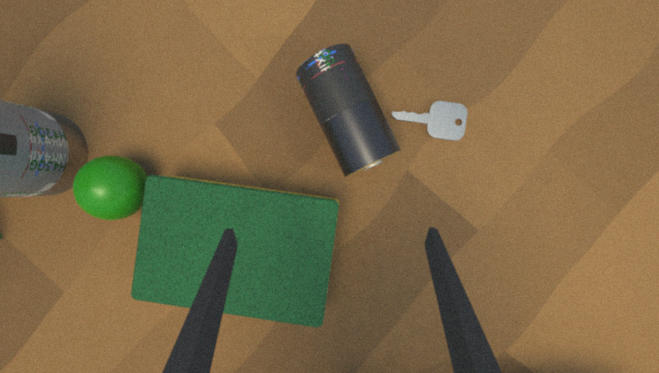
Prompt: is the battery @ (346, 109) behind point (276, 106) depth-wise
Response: no

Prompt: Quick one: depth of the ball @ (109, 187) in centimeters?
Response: 17

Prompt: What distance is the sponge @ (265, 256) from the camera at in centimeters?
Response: 17

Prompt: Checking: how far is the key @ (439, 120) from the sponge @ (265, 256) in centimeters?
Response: 12

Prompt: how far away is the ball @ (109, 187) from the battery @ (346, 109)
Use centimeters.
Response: 12

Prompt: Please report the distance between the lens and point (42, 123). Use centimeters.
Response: 18

